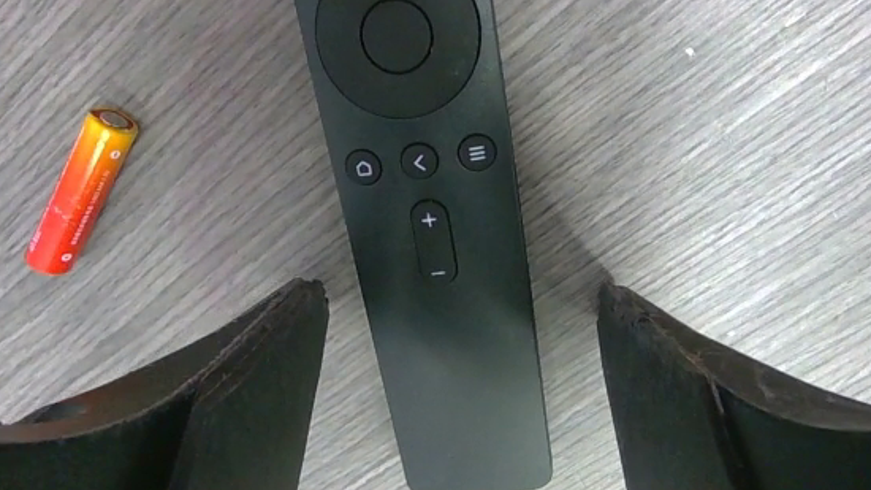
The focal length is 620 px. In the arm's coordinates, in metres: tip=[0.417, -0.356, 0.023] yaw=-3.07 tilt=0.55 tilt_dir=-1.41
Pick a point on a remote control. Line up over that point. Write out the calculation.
Remote control: pixel (415, 149)
Where the gripper would land: (461, 292)
Gap right in the picture ~ -0.008 m
Gap up in the picture ~ 0.038 m
Picture right, in the arm's axes = (cos(yaw), sin(yaw)) = (cos(-3.07), sin(-3.07)) = (-0.997, -0.072)
Picture up, in the arm's axes = (-sin(yaw), cos(yaw)) = (0.072, -0.997)
Move = gap right * picture right + gap up * picture up = -0.008 * (-0.997, -0.072) + 0.038 * (0.072, -0.997) = (0.011, -0.037) m
Target = tip + move = (0.417, -0.356) + (0.011, -0.037) = (0.428, -0.393) m
Length of the move = sqrt(0.011**2 + (-0.037)**2) = 0.039 m
Already lined up (within 0.02 m)? 0.039 >= 0.02, so no
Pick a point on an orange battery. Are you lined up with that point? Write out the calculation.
Orange battery: pixel (81, 189)
Where the gripper would land: (461, 292)
Gap right in the picture ~ -0.084 m
Gap up in the picture ~ 0.026 m
Picture right, in the arm's axes = (cos(yaw), sin(yaw)) = (cos(-3.07), sin(-3.07)) = (-0.997, -0.072)
Picture up, in the arm's axes = (-sin(yaw), cos(yaw)) = (0.072, -0.997)
Move = gap right * picture right + gap up * picture up = -0.084 * (-0.997, -0.072) + 0.026 * (0.072, -0.997) = (0.086, -0.020) m
Target = tip + move = (0.417, -0.356) + (0.086, -0.020) = (0.503, -0.376) m
Length of the move = sqrt(0.086**2 + (-0.020)**2) = 0.088 m
Lined up (within 0.02 m)? 0.088 >= 0.02, so no
